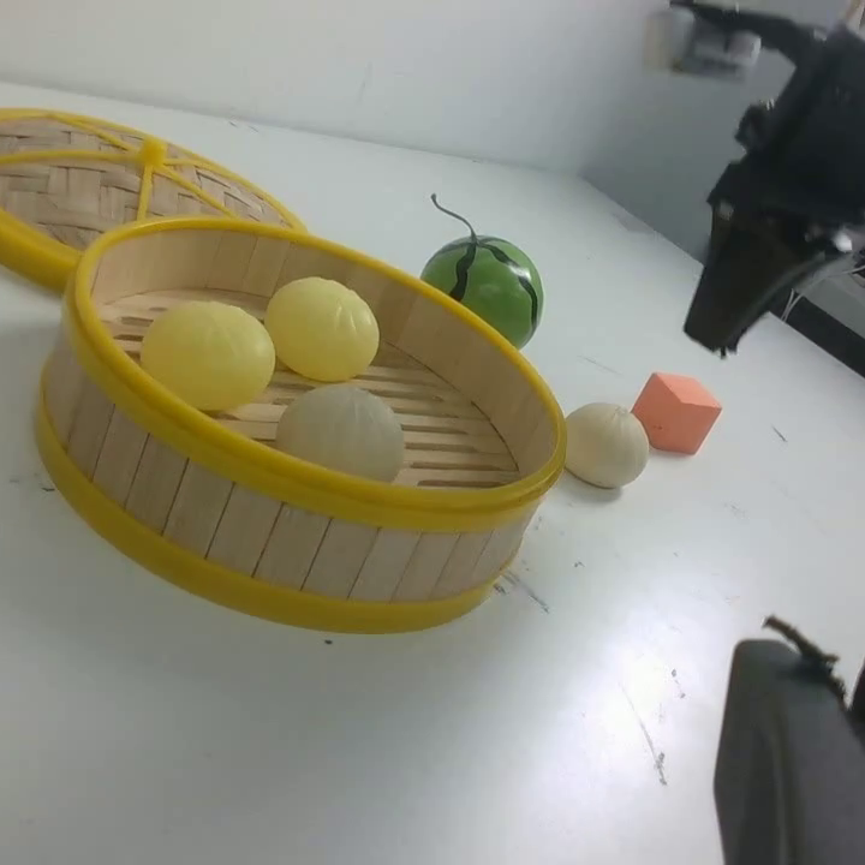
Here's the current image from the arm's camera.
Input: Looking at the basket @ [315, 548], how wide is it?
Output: Somewhere near 0.198 meters.
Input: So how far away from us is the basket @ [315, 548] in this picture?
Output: 0.394 meters, roughly.
